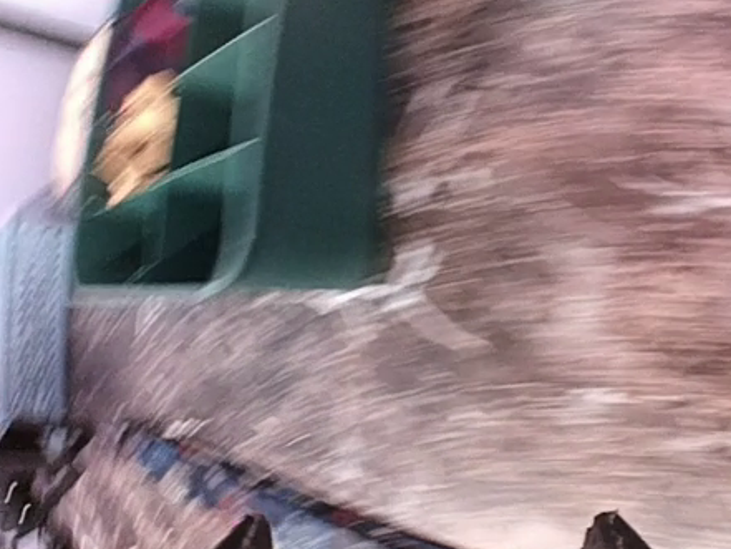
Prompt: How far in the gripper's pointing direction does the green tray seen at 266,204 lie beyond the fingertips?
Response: ~12.9 cm.

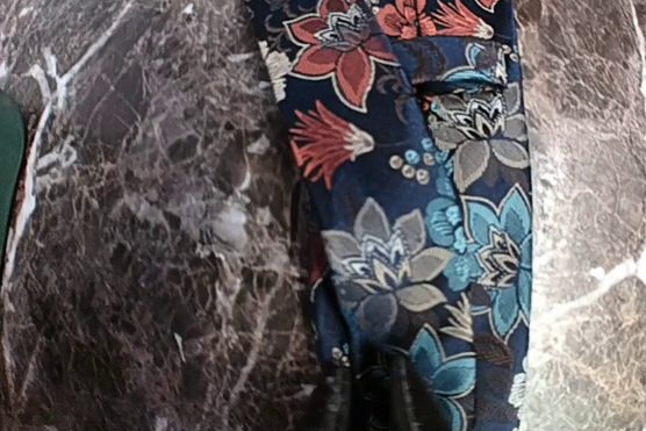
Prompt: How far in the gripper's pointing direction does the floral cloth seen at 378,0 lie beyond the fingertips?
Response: ~6.7 cm.

